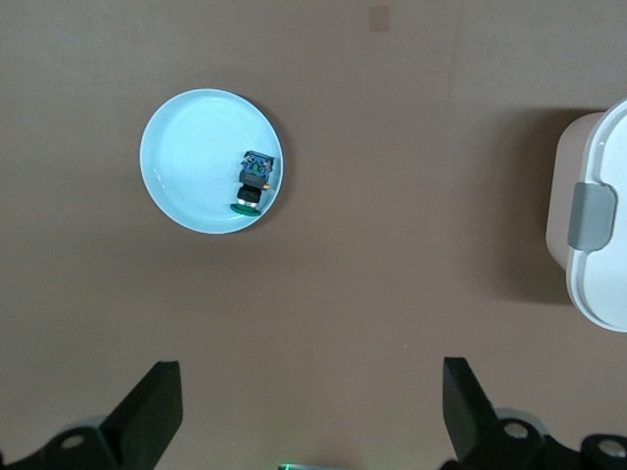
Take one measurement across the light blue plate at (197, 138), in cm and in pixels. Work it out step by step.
Physical size ≈ 18.4 cm
Edges: (211, 89), (211, 233)
Size in the image = 233 - 89 = 144 px
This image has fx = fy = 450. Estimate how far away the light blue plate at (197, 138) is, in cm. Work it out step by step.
Distance from the camera = focal length * physical size / size in the image = 450 * 18.4 / 144 = 57.5 cm
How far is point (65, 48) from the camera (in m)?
0.561
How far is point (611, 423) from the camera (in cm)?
62.3
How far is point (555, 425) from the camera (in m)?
0.629
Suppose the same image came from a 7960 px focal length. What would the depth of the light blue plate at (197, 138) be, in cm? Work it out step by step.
Distance from the camera = focal length * physical size / size in the image = 7960 * 18.4 / 144 = 1017.1 cm
